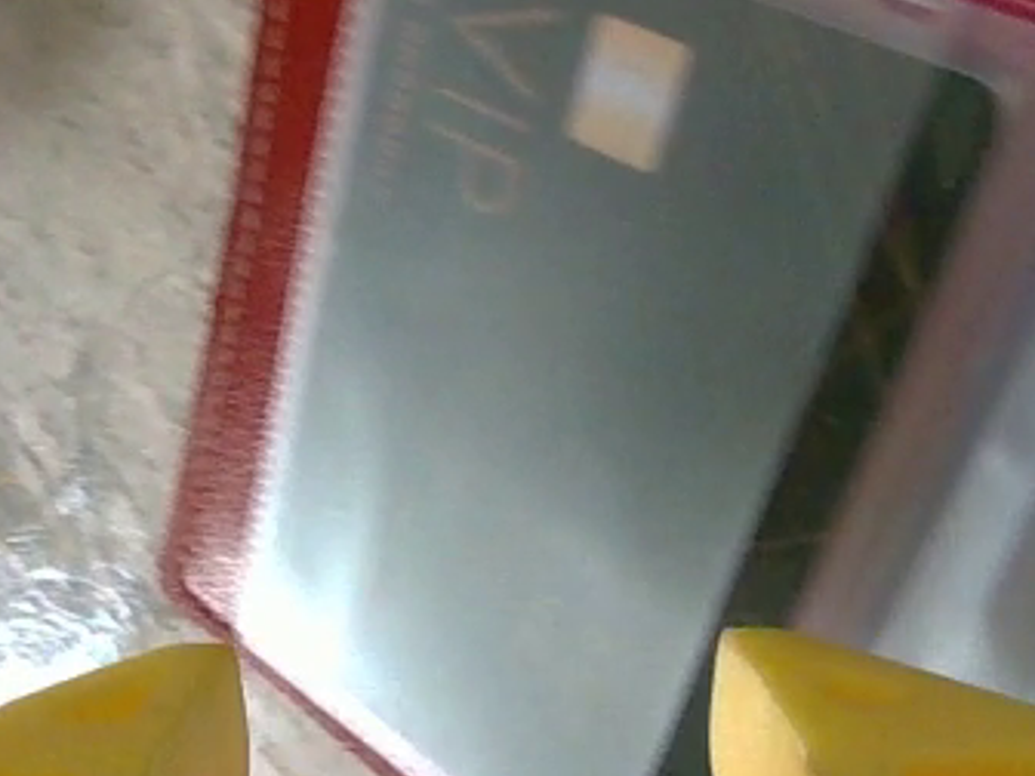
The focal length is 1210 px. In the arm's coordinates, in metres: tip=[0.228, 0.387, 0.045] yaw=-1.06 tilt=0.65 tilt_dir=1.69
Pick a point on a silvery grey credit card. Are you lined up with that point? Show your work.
Silvery grey credit card: pixel (586, 389)
Where the gripper would land if lowered straight down: (656, 546)
Gap right in the image ~ -0.008 m
Gap up in the image ~ 0.015 m
Image right, in the arm's axes = (cos(yaw), sin(yaw)) = (cos(-1.06), sin(-1.06)) = (0.489, -0.872)
Image up, in the arm's axes = (-sin(yaw), cos(yaw)) = (0.872, 0.489)
Move = gap right * image right + gap up * image up = -0.008 * (0.489, -0.872) + 0.015 * (0.872, 0.489) = (0.009, 0.014) m
New position = tip + move = (0.228, 0.387) + (0.009, 0.014) = (0.237, 0.401) m
Length of the move = sqrt(0.009**2 + 0.014**2) = 0.017 m
Lined up (within 0.02 m)? 0.017 < 0.02, so yes
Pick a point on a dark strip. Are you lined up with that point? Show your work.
Dark strip: pixel (885, 318)
Where the gripper would land if lowered straight down: (656, 546)
Gap right in the image ~ 0.020 m
Gap up in the image ~ 0.026 m
Image right, in the arm's axes = (cos(yaw), sin(yaw)) = (cos(-1.06), sin(-1.06)) = (0.489, -0.872)
Image up, in the arm's axes = (-sin(yaw), cos(yaw)) = (0.872, 0.489)
Move = gap right * image right + gap up * image up = 0.020 * (0.489, -0.872) + 0.026 * (0.872, 0.489) = (0.032, -0.005) m
New position = tip + move = (0.228, 0.387) + (0.032, -0.005) = (0.260, 0.382) m
Length of the move = sqrt(0.032**2 + (-0.005)**2) = 0.032 m
Lined up (within 0.02 m)? 0.032 >= 0.02, so no
